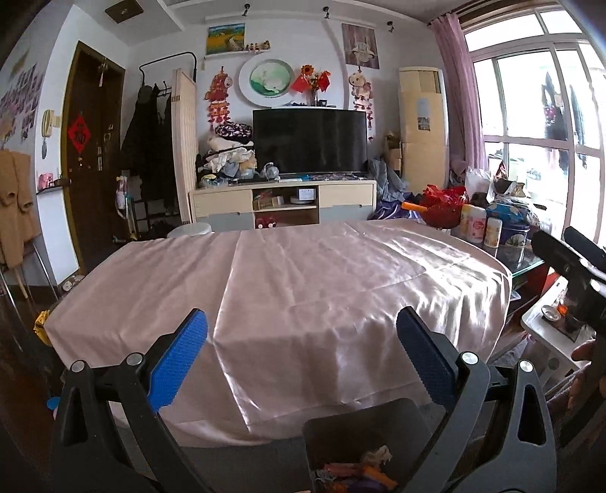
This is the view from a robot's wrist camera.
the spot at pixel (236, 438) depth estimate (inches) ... 12.1
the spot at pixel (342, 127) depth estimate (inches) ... 79.8
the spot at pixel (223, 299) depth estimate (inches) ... 14.0
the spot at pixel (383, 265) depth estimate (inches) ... 18.3
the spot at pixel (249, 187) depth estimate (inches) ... 66.4
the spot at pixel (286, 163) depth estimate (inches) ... 79.2
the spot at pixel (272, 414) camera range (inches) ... 12.5
